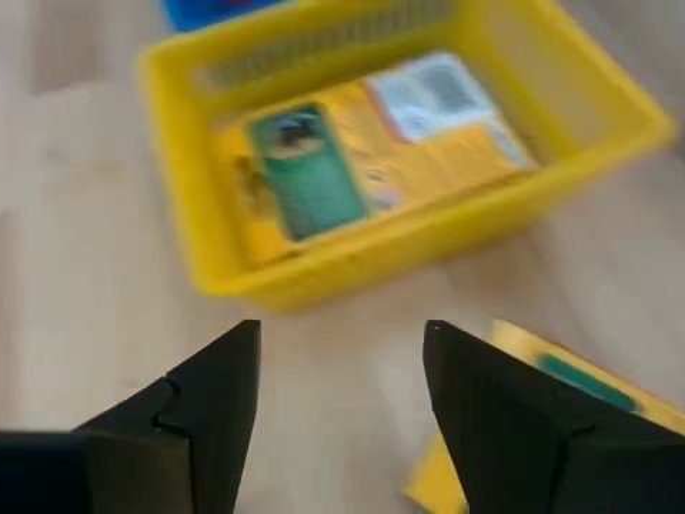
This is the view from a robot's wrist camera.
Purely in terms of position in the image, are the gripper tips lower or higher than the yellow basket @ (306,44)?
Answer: Lower.
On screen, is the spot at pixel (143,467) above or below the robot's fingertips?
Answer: Below.
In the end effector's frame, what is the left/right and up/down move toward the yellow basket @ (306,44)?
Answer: 0.3 inches to the left, 2.8 inches up.
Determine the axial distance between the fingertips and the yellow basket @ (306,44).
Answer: 4.7 inches.
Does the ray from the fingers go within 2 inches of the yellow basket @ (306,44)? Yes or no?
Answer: No.
